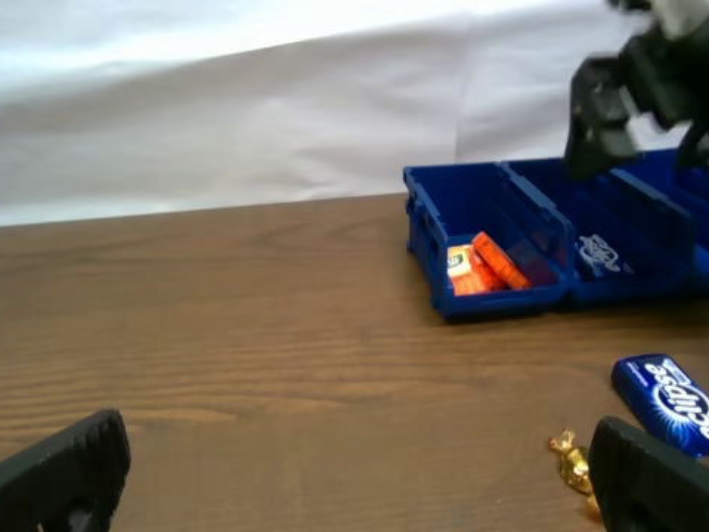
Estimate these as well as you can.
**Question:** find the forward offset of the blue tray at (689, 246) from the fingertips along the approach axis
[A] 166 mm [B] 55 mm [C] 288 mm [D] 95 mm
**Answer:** [C] 288 mm

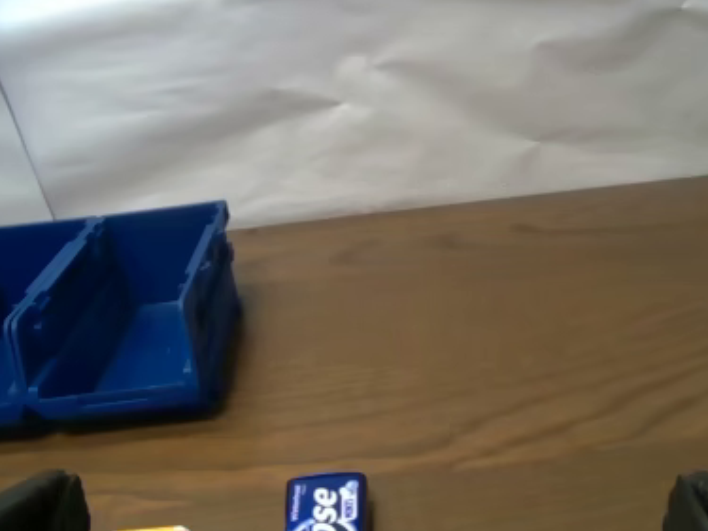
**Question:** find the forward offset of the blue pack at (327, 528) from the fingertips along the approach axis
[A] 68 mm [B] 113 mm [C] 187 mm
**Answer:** [B] 113 mm

